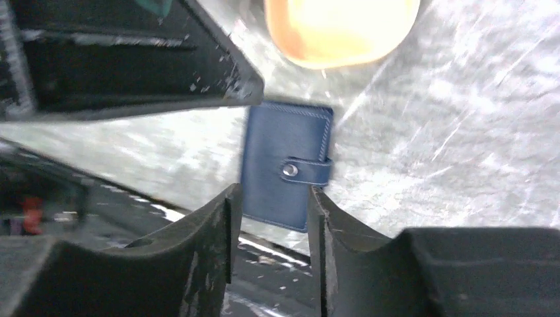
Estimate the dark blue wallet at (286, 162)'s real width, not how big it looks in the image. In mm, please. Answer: 82 millimeters, roughly.
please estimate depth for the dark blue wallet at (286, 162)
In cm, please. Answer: About 25.3 centimeters from the camera.
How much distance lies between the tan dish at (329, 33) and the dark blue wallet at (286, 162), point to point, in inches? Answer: My estimate is 4.5 inches.
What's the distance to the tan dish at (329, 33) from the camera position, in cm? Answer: Maybe 23.4 centimeters.
